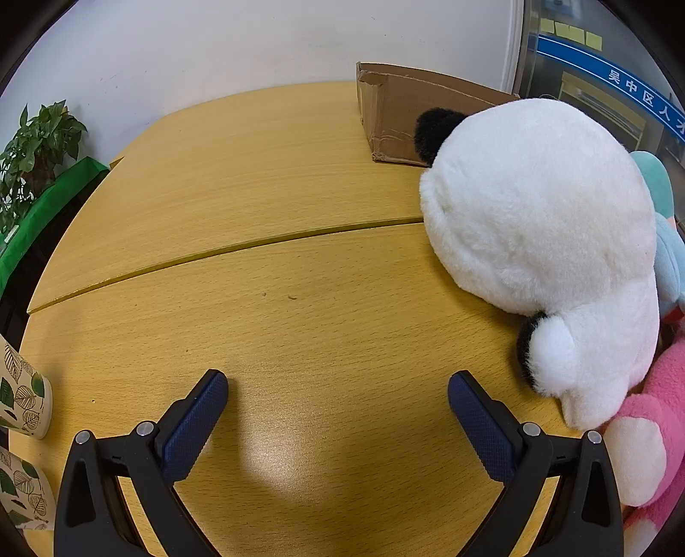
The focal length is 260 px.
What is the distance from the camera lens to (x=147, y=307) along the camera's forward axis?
0.143m

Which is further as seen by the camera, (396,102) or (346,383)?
(396,102)

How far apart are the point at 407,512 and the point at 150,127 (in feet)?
3.085

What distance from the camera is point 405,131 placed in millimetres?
209

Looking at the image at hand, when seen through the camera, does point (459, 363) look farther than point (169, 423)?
Yes

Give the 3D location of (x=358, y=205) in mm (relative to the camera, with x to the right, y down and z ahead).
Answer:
(16, -70, 200)

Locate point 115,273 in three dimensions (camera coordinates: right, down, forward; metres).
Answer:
(-0.189, -0.018, 0.163)

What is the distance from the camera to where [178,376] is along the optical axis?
4.61 inches

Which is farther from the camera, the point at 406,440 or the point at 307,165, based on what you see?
the point at 307,165

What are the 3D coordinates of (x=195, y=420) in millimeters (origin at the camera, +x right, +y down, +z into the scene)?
(-50, 44, 75)

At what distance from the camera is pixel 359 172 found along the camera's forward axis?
0.235m

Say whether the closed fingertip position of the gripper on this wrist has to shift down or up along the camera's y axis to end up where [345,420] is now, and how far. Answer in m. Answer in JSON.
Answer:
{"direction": "down", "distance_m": 0.021}

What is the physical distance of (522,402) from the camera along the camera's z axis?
0.106 meters

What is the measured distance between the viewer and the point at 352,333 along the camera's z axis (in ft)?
0.441

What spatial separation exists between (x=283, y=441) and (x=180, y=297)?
111 millimetres

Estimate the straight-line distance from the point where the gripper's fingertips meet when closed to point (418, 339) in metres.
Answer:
0.043

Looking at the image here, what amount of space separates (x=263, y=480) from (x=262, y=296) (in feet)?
0.324

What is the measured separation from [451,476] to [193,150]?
17.92 inches

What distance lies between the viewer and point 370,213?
194 mm

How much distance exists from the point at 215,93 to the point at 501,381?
3.269 ft

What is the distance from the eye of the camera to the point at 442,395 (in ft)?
0.370

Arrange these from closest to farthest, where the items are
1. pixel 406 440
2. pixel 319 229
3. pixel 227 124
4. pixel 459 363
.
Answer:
pixel 406 440, pixel 459 363, pixel 319 229, pixel 227 124

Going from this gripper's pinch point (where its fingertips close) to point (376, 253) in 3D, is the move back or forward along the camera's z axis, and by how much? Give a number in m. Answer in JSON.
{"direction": "forward", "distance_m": 0.038}

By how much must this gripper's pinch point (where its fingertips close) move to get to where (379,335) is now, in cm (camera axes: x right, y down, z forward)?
(2.1, -1.4, 0.3)

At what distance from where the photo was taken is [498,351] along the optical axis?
0.408 ft

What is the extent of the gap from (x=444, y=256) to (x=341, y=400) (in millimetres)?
93

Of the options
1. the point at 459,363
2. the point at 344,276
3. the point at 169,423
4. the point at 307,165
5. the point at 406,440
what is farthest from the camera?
the point at 307,165
